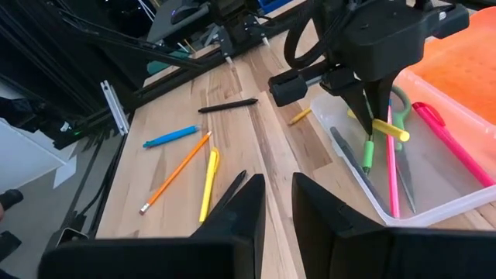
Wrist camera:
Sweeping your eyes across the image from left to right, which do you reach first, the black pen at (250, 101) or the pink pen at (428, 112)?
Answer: the black pen
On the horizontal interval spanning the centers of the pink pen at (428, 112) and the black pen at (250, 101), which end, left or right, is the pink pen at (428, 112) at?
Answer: right
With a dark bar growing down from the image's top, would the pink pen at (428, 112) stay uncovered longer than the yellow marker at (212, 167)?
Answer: no
